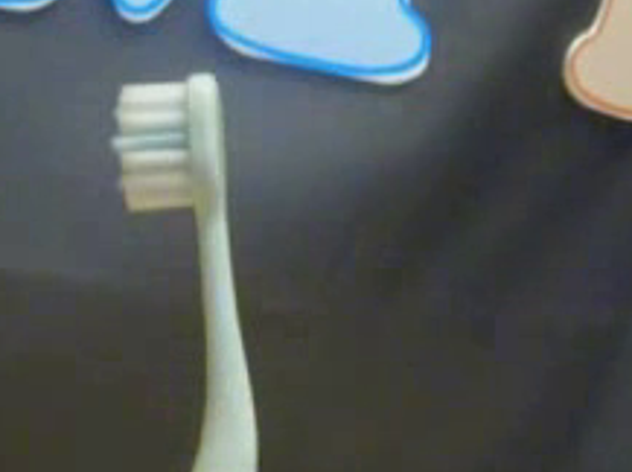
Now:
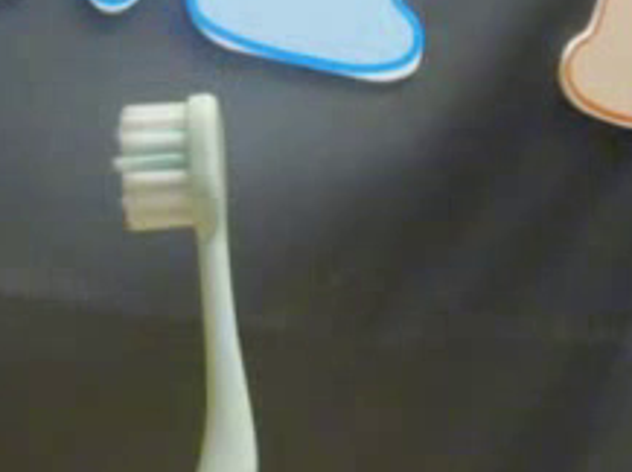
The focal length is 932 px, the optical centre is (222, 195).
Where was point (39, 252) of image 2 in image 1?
[79, 244]
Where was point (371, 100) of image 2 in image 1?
[381, 101]
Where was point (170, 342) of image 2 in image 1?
[186, 326]
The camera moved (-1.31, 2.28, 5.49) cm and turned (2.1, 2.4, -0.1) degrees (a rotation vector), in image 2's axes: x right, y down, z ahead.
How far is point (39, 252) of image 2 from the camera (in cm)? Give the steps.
In image 1: (79, 244)
Lens distortion: too large to triangulate
Estimated depth: about 65.6 cm
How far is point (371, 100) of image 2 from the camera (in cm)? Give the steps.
In image 1: (381, 101)
Lens distortion: too large to triangulate
Estimated depth: about 72.3 cm
